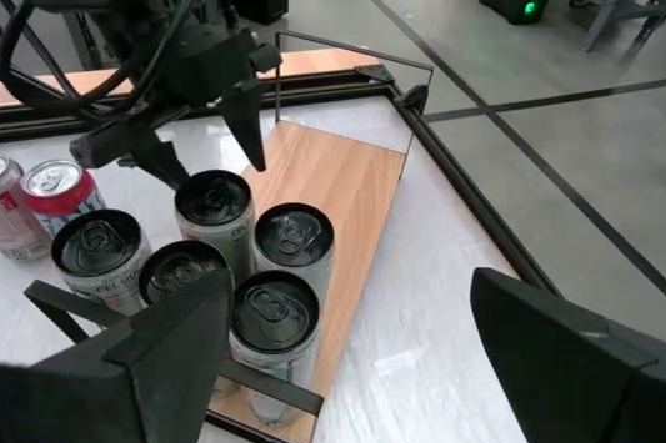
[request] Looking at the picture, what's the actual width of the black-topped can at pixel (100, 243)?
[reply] around 5.5cm
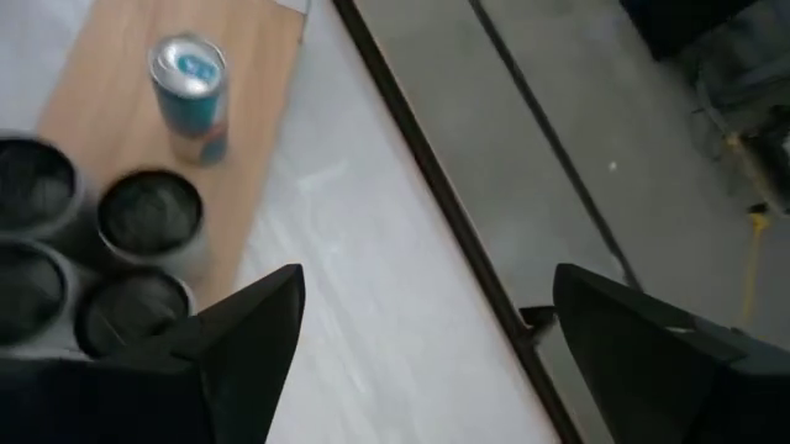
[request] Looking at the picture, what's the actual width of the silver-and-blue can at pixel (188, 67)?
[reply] around 5.3cm
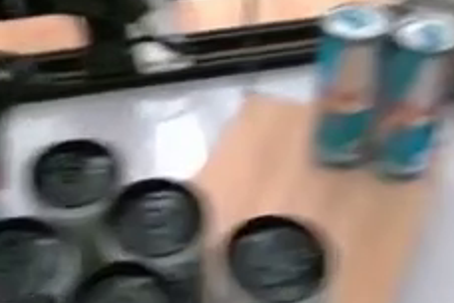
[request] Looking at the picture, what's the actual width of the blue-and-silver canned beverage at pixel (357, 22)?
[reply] around 5.0cm
